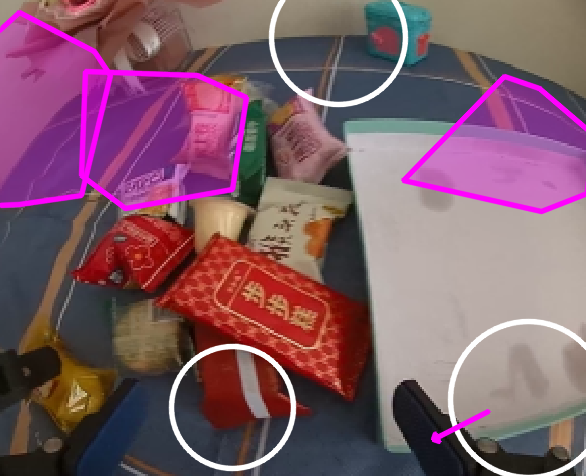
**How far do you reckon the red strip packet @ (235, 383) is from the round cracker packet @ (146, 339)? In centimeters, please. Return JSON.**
{"answer_cm": 6.8}

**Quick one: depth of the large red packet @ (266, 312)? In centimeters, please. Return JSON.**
{"answer_cm": 15.0}

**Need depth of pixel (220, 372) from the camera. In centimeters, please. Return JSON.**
{"answer_cm": 14.1}

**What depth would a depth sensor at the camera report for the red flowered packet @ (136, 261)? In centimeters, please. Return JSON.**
{"answer_cm": 16.8}

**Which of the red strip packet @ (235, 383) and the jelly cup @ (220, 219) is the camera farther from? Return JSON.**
{"answer": "jelly cup"}

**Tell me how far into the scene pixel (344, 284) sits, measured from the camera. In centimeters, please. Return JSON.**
{"answer_cm": 18.7}

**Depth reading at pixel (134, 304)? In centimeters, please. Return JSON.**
{"answer_cm": 17.7}

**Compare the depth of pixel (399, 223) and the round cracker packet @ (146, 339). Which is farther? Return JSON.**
{"answer": "pixel (399, 223)"}

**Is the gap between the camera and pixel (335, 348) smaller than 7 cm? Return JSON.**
{"answer": false}

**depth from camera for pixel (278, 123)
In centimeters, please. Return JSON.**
{"answer_cm": 23.9}

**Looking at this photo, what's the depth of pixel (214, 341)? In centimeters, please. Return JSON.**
{"answer_cm": 15.0}

